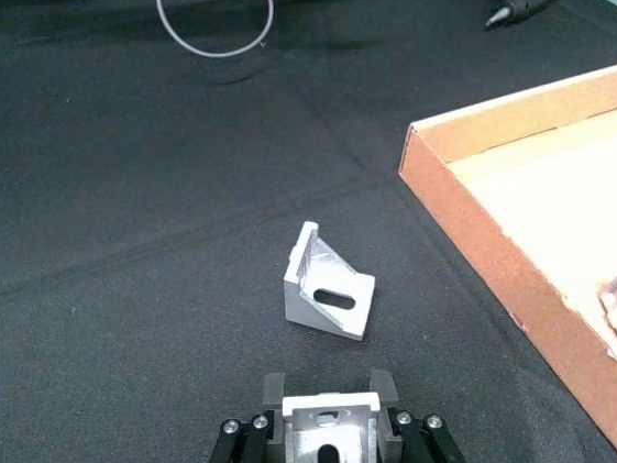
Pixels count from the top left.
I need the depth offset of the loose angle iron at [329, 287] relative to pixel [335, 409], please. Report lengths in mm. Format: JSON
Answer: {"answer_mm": 80}
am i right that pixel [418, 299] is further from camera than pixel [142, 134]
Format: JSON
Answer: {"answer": false}
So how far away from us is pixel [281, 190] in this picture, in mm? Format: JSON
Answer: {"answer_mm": 274}
